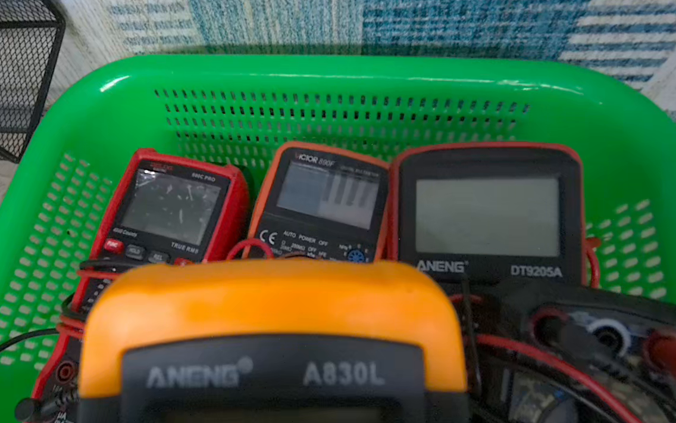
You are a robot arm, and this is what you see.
Query: How far does the camera sit from the surface at (369, 335)?
Result: 6.7 centimetres
Query: Please estimate how far the surface at (240, 110) lies from the surface at (16, 241).
Result: 16.5 centimetres
Query: Report the depth value at the surface at (149, 245).
Result: 22.5 centimetres
Query: Estimate the extra distance from the camera to the surface at (115, 11) compared with the surface at (85, 112).
Result: 4.1 centimetres
Query: Next: the surface at (240, 110) or the surface at (16, 241), which is closer to the camera?
Result: The surface at (16, 241)
Query: Give the depth of the surface at (407, 184) relative to the camera.
Result: 21.6 centimetres
Query: How far does the surface at (369, 335) sit from the surface at (407, 184)?
Result: 15.5 centimetres
